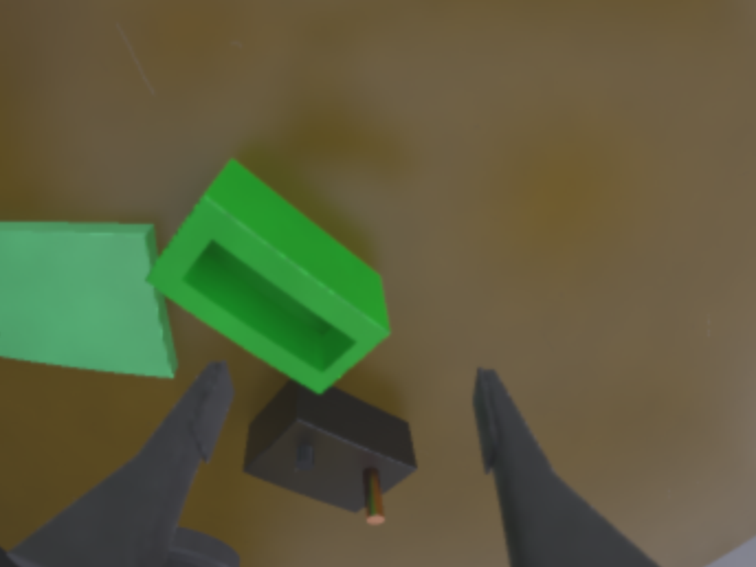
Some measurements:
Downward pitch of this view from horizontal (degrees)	58°
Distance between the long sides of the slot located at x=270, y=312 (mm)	18mm
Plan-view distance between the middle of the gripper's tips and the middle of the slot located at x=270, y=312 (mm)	24mm
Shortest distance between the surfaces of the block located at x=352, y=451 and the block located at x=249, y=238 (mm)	23mm
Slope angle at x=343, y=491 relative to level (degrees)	0°
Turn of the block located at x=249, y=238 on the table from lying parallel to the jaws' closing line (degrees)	44°
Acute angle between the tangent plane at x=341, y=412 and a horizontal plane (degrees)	90°
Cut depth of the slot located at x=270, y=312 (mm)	22mm
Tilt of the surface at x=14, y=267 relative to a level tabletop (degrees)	0°
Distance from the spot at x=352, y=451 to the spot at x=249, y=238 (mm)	110mm
